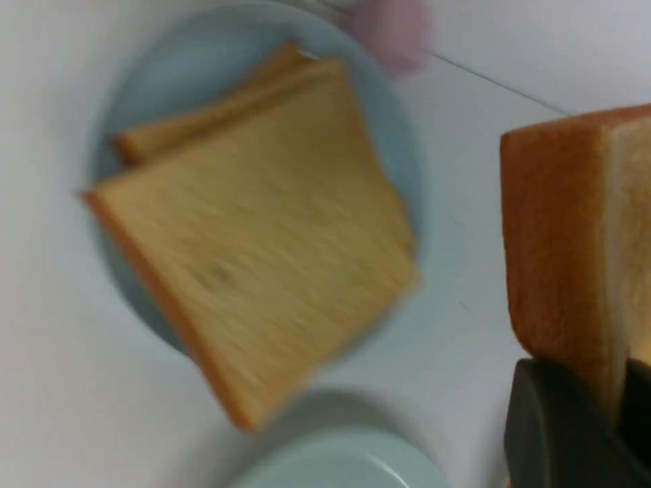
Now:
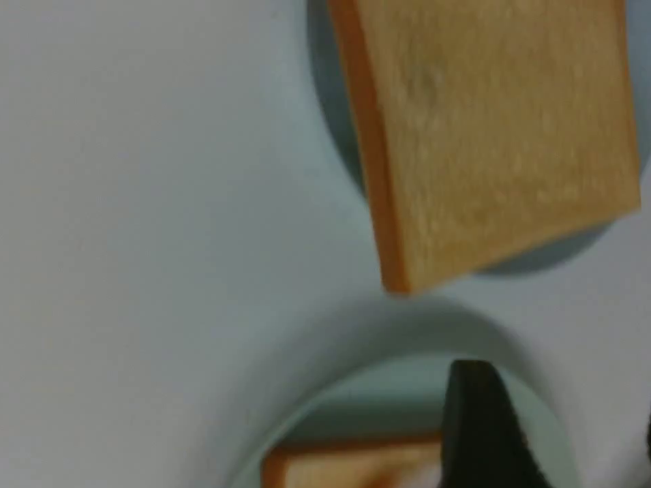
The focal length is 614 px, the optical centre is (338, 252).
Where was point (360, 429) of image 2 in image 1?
out of view
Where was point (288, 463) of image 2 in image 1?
out of view
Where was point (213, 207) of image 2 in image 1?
[85, 415]
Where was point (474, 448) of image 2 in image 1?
on the gripper
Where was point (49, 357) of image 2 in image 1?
out of view
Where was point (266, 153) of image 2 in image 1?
[120, 346]
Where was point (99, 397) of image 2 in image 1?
out of view
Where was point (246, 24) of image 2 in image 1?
[66, 241]
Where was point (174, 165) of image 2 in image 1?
[37, 394]
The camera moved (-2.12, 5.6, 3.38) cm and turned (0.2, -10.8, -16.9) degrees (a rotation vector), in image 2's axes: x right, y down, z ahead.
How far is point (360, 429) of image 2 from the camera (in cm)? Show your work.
In image 1: out of view, so can't triangulate
Depth by eye ≈ 25.0 cm
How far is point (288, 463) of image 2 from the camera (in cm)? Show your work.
In image 1: out of view, so can't triangulate
Depth by eye ≈ 22.1 cm
